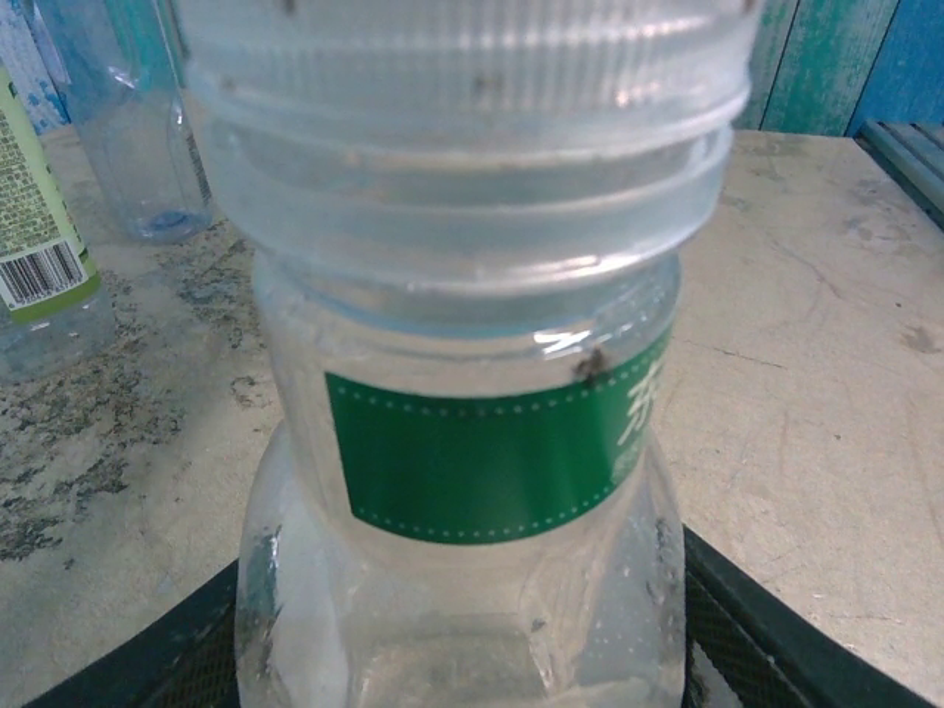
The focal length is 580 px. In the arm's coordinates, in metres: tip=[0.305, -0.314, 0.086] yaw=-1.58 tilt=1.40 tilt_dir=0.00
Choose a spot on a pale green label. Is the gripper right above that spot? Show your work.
Pale green label: at (39, 252)
Spot straight below the gripper: below the picture
Error right in the picture: about -0.170 m
Error up in the picture: about 0.140 m
Picture right, in the arm's axes = (cos(yaw), sin(yaw)) = (cos(-1.58), sin(-1.58)) = (-0.009, -1.000)
Picture up, in the arm's axes = (-sin(yaw), cos(yaw)) = (1.000, -0.009)
Move = error right * picture right + error up * picture up = -0.170 * (-0.009, -1.000) + 0.140 * (1.000, -0.009) = (0.142, 0.169) m
Target = tip + move = (0.305, -0.314) + (0.142, 0.169) = (0.447, -0.145) m
Distance to move = sqrt(0.142^2 + 0.169^2) = 0.221 m
Lined up (within 0.02 m)? 0.221 >= 0.02, so no
